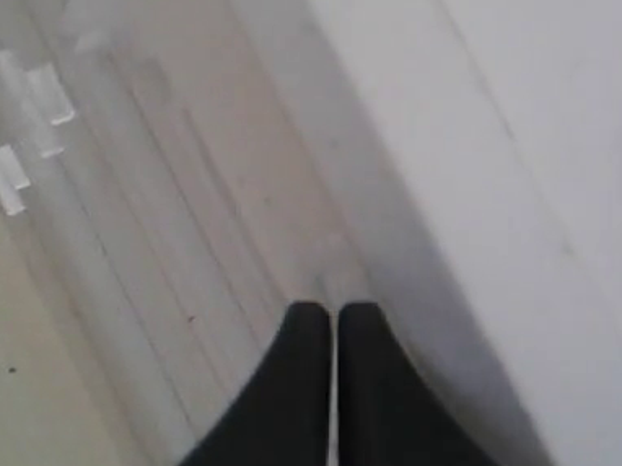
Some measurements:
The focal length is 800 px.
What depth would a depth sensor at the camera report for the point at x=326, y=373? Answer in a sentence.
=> Its depth is about 10.0 centimetres.
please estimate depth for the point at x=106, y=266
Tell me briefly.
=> Somewhere near 31.2 centimetres.
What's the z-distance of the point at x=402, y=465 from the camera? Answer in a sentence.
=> It's roughly 7.8 centimetres from the lens.
